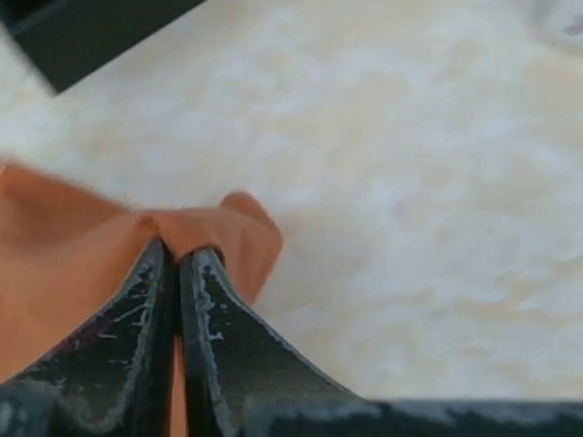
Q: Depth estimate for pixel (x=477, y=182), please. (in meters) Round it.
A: around 0.39 m
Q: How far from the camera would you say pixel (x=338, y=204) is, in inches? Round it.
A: around 15 in
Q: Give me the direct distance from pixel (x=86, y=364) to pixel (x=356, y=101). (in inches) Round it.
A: around 13 in
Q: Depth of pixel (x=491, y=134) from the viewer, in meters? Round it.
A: around 0.40 m
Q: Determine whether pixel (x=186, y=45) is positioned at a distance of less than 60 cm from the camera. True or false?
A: true
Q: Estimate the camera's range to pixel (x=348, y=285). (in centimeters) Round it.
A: around 38 cm
